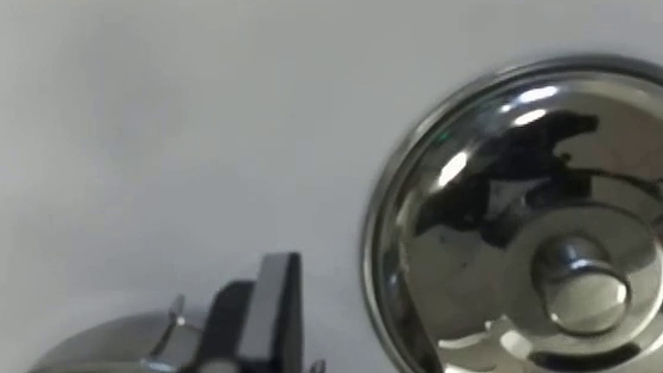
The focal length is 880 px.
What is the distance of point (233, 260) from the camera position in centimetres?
21.4

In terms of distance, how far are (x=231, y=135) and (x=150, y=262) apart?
1.51 inches

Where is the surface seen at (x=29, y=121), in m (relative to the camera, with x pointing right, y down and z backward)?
(-0.070, -0.015, -0.209)

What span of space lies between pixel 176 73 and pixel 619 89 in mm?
100

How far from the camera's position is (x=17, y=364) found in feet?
0.74

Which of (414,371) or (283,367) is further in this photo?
(414,371)

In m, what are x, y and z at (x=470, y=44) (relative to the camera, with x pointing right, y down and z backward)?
(0.031, -0.032, -0.194)

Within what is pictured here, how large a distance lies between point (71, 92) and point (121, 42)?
0.68 inches

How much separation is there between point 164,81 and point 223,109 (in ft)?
0.05

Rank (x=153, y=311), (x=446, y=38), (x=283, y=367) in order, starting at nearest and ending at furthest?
(x=283, y=367), (x=446, y=38), (x=153, y=311)

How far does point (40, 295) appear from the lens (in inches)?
8.71

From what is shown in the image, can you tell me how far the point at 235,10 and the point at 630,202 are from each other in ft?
0.33

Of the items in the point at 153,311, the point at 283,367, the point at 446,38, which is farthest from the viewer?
the point at 153,311

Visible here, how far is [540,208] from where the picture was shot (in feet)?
0.66

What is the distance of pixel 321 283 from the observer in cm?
21.3

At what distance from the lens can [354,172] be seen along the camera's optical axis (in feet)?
0.67

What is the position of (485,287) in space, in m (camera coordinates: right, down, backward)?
(0.037, 0.024, -0.207)

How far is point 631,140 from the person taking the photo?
19.5 cm

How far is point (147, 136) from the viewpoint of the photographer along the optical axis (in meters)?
0.21

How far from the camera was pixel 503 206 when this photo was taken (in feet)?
0.66

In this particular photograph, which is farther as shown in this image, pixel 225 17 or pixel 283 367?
pixel 225 17

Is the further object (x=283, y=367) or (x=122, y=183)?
(x=122, y=183)
